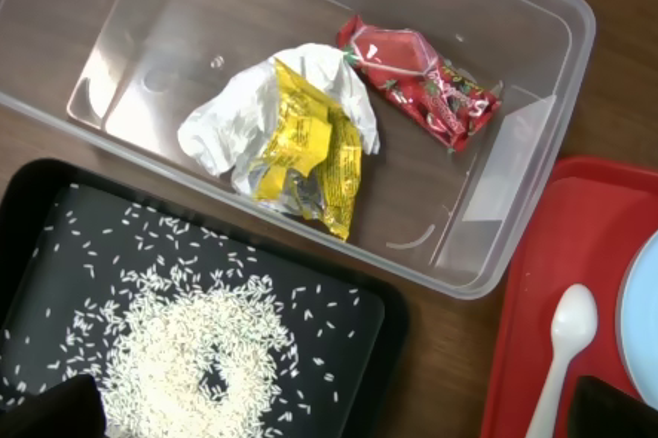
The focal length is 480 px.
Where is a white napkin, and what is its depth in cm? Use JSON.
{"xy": [220, 125], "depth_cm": 31.8}
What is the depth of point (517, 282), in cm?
35.4
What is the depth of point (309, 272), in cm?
34.6
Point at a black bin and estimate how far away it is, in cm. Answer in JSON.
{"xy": [354, 318], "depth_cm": 34.7}
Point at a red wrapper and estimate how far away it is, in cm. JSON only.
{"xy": [421, 82], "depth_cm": 33.6}
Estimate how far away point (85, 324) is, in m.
0.332
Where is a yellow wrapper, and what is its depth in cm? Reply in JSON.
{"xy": [314, 149], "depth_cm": 30.4}
